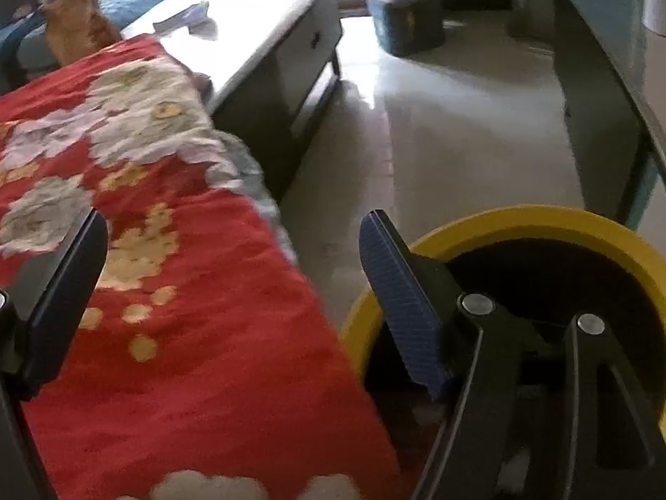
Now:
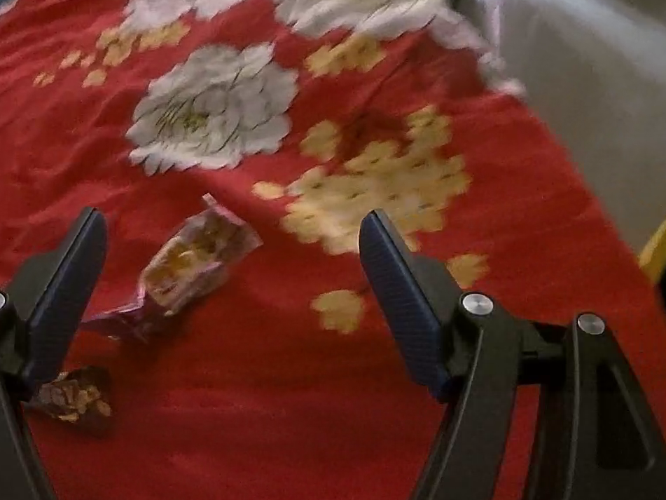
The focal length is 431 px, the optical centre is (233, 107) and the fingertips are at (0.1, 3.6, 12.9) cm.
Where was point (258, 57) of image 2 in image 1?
[73, 183]
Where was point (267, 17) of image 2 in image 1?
[84, 155]
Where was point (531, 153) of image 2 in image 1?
[227, 223]
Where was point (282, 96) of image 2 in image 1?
[83, 206]
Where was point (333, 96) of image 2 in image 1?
[110, 203]
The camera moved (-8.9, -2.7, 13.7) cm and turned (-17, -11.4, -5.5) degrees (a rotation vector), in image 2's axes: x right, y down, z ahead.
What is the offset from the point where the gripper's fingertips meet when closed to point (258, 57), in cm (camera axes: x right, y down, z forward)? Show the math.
In image 1: (73, 183)
Lens distortion: too large to triangulate
Depth by eye ~ 27.8 cm
Right of the camera = (x - centre x) * depth / focal length = (258 - 233) * 27.8 / 431 = 1.6 cm
Down from the camera = (y - centre y) * depth / focal length = (57 - 107) * 27.8 / 431 = -3.2 cm
From the fingertips = (right, down, depth) - fingertips = (1.6, -3.2, 27.8) - (0.1, 3.6, 12.9) = (1.5, -6.8, 14.9) cm
Would the fingertips close on that exact spot? no
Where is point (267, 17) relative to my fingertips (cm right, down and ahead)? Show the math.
In image 1: (84, 155)
Lens distortion: too large to triangulate
Depth by eye ~ 30.5 cm
Right of the camera = (x - centre x) * depth / focal length = (267 - 233) * 30.5 / 431 = 2.4 cm
Down from the camera = (y - centre y) * depth / focal length = (17 - 107) * 30.5 / 431 = -6.4 cm
From the fingertips = (right, down, depth) - fingertips = (2.4, -6.4, 30.5) - (0.1, 3.6, 12.9) = (2.3, -10.0, 17.6) cm
Would the fingertips close on that exact spot? no
